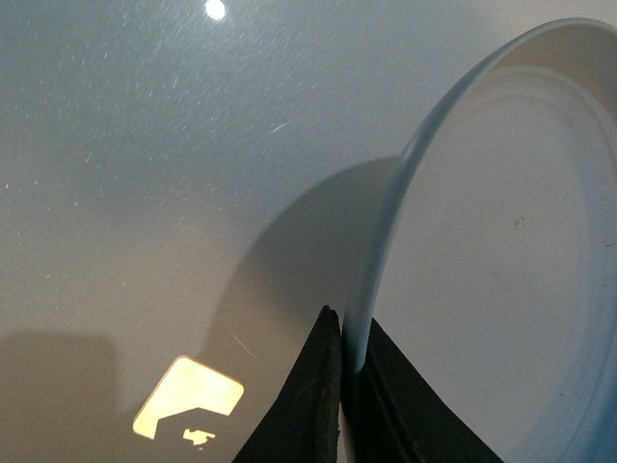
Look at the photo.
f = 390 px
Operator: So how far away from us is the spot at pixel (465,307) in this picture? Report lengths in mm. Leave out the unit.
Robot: 141
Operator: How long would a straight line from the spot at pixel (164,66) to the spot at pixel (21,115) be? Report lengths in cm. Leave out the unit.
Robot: 5.0
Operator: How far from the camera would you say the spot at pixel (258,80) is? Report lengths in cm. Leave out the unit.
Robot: 15.7
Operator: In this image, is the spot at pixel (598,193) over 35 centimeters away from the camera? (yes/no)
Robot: no
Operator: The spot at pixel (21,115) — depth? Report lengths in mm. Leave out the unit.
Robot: 126
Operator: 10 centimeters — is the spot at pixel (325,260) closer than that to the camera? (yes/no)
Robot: no
